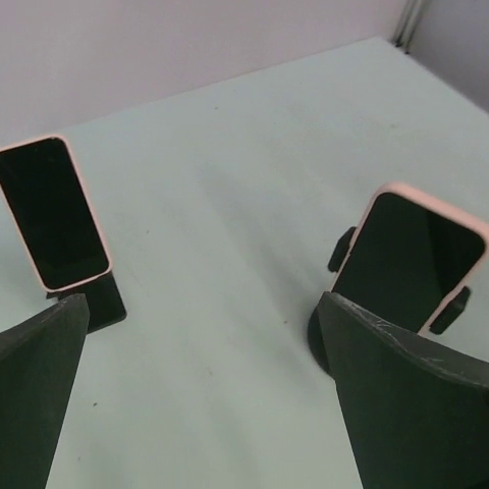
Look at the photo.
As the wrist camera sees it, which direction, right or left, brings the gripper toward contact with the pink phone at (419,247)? Right.
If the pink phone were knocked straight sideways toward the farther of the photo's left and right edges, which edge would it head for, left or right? Left.
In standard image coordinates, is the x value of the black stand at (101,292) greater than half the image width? No.
